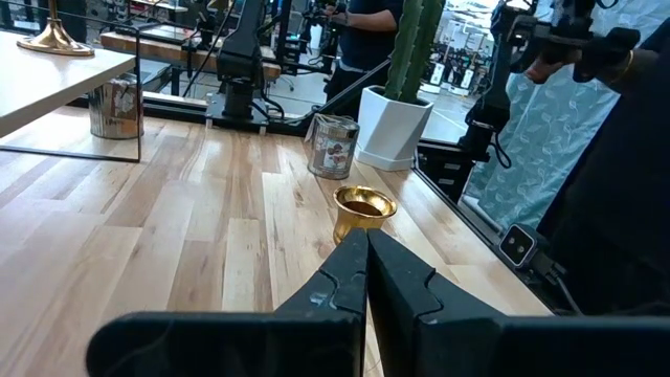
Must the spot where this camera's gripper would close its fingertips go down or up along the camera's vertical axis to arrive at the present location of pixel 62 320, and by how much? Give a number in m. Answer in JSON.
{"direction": "down", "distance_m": 0.078}

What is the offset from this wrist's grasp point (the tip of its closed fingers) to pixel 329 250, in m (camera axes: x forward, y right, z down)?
(0.297, -0.020, 0.051)

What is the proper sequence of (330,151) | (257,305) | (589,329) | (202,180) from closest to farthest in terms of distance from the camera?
(589,329), (257,305), (202,180), (330,151)

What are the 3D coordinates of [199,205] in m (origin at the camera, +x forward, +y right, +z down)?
(0.431, -0.176, 0.017)

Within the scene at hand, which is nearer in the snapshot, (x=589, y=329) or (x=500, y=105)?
(x=589, y=329)

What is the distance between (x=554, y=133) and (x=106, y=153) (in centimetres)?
205.7

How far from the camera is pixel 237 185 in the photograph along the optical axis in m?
0.502

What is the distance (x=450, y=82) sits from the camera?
3.368 m

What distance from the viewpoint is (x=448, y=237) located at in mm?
500

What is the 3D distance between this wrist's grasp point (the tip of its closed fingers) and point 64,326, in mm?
267

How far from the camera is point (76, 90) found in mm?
291

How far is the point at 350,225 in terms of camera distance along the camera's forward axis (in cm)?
16.5

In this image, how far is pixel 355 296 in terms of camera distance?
0.211 feet

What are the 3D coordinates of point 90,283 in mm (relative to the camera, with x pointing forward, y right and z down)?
(289, -213, 78)

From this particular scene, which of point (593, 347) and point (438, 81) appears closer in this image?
point (593, 347)

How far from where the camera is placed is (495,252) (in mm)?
483

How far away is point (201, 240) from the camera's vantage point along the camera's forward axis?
1.223 feet

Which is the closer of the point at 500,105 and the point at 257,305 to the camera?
the point at 257,305

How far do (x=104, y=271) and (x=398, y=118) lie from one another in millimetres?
519

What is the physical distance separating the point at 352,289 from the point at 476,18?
3.688 m

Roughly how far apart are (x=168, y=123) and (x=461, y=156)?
679 mm

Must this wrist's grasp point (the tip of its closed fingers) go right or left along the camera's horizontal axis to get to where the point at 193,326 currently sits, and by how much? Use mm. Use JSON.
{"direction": "left", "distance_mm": 25}

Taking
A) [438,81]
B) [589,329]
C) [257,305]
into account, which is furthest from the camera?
[438,81]

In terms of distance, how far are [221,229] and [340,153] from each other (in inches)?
10.13

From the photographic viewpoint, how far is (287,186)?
535mm

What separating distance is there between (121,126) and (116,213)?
225 millimetres

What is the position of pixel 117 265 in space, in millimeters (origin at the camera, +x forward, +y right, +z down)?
(313, -205, 68)
